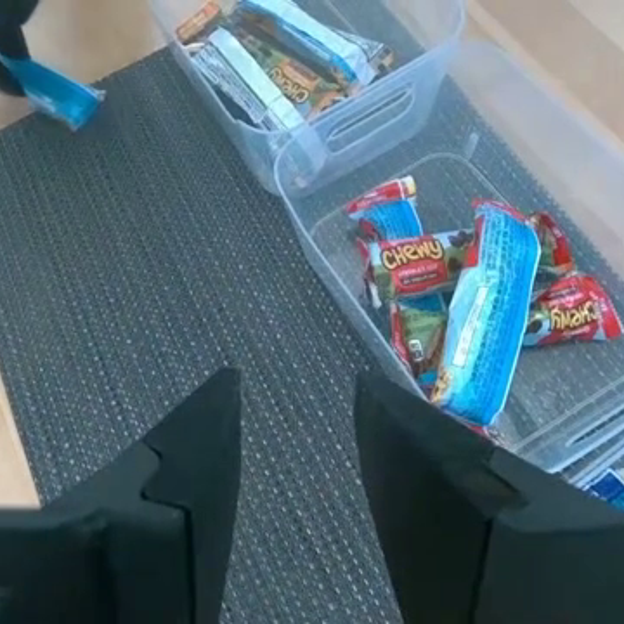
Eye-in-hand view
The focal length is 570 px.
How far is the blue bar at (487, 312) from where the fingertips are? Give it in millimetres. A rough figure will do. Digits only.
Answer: 172
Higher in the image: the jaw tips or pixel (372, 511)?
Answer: the jaw tips
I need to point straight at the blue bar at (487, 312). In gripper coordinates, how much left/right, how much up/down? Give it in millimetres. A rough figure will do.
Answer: right 97, then down 32
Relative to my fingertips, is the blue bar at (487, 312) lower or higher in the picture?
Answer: higher
